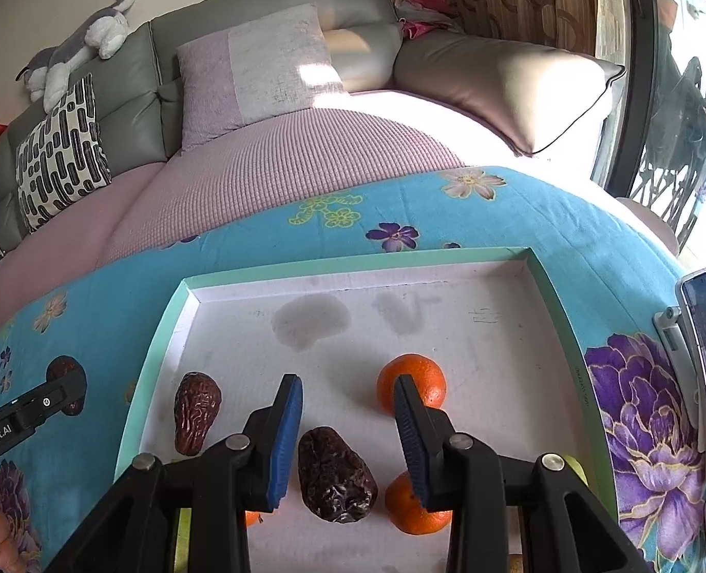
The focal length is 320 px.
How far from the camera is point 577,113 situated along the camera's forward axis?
14.00 inches

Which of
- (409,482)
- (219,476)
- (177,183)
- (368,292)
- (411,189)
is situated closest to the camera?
(219,476)

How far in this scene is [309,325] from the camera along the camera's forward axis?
9.07 inches

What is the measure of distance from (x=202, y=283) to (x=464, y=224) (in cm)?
24.7

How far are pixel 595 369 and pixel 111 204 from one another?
878mm

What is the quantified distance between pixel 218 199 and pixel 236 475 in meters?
0.419

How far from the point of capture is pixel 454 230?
11.19 inches

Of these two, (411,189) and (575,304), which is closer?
(575,304)

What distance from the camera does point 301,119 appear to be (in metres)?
0.557

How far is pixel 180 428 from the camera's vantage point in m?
0.160

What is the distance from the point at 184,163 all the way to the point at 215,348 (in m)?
0.511

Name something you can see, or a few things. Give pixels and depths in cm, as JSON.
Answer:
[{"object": "tray", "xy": [182, 303], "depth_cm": 23.9}, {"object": "pink sofa", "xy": [294, 164], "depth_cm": 42.5}]

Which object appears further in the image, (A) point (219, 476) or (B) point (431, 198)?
(B) point (431, 198)

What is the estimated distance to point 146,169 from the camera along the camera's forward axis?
0.725 meters

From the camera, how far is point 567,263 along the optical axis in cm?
23.4

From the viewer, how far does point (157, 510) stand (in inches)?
1.81

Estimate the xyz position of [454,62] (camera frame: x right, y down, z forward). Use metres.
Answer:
(0.227, -0.502, 0.544)

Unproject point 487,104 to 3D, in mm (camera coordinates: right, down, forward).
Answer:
(241, -327, 457)
